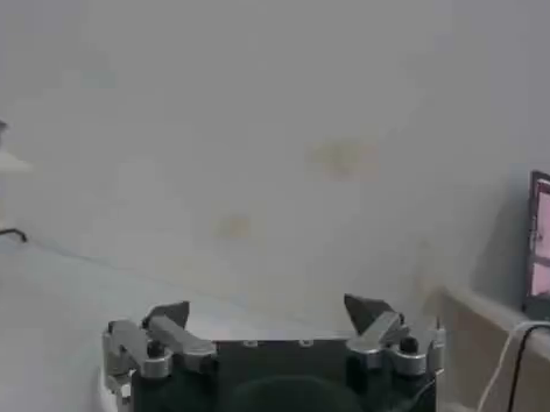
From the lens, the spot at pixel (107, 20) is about 649 mm away.
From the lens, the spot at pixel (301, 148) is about 692 mm away.
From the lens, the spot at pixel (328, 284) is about 725 mm away.
